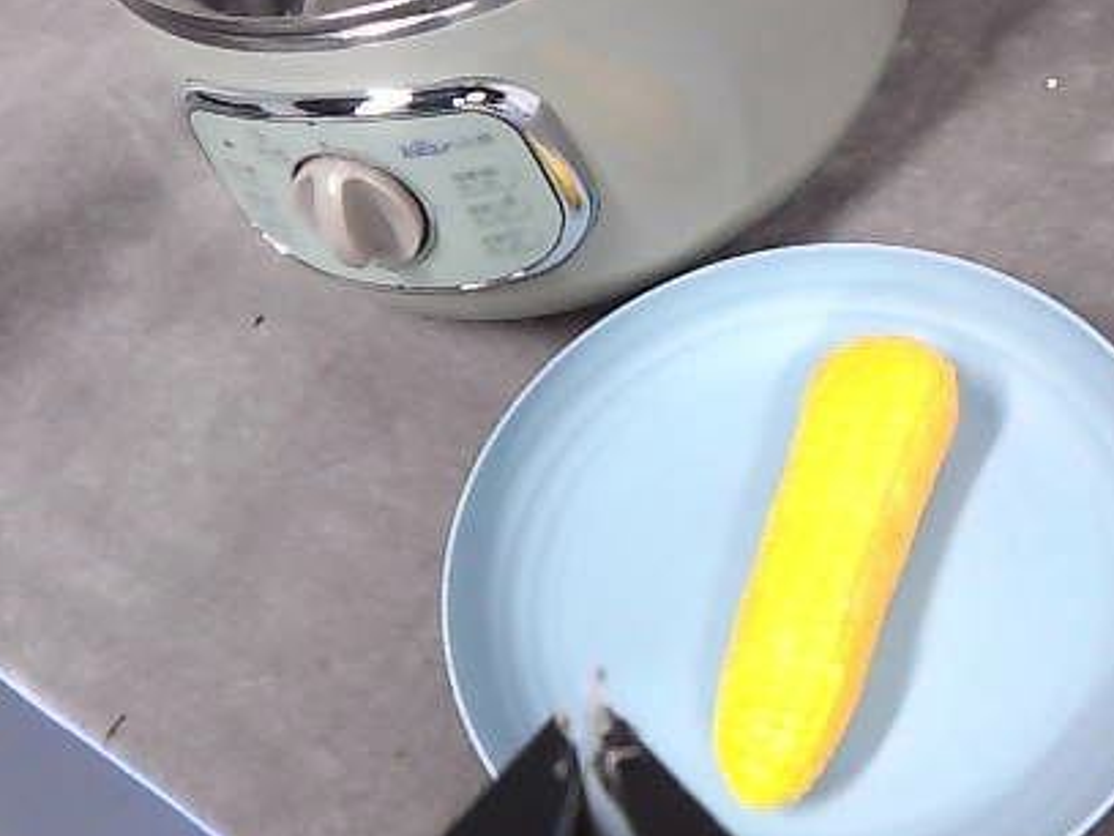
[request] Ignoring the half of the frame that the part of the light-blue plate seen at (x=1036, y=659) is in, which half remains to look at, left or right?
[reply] Left
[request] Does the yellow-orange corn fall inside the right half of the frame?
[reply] Yes
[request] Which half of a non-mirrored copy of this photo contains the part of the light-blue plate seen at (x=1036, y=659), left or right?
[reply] Right
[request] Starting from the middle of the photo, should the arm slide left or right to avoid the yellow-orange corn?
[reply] Left
